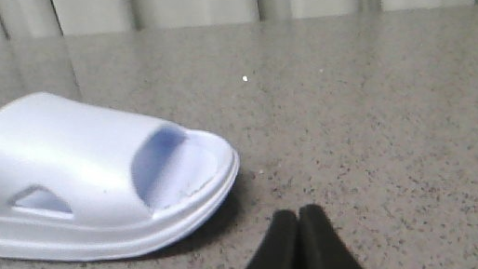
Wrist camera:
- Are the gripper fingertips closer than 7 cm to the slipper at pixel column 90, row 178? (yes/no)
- no
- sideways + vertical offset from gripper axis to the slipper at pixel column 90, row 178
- 9.9 cm left; 3.3 cm down
